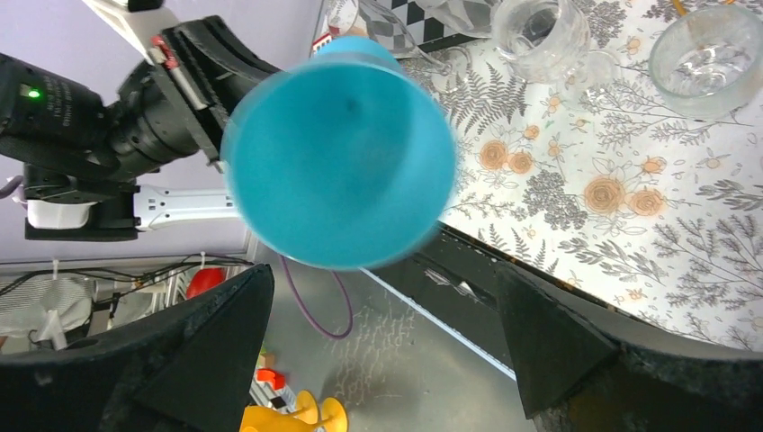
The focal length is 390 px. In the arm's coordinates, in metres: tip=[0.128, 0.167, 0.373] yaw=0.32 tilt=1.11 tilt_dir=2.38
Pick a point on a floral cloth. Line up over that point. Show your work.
Floral cloth: at (610, 191)
Going straight down, the gripper lands at: (621, 244)
Error right in the image ≈ -0.009 m
Error up in the image ≈ 0.058 m
Image right, in the arm's axes = (cos(yaw), sin(yaw)) = (cos(0.32), sin(0.32)) = (0.949, 0.315)
Image up, in the arm's axes = (-sin(yaw), cos(yaw)) = (-0.315, 0.949)
Move = error right × image right + error up × image up = -0.009 × (0.949, 0.315) + 0.058 × (-0.315, 0.949) = (-0.027, 0.052) m
Target = tip + move = (0.128, 0.167) + (-0.027, 0.052) = (0.101, 0.219) m
Length of the move = √((-0.027)² + 0.052²) = 0.059 m
Lined up before moving (within 0.02 m)? 0.059 ≥ 0.02, so no
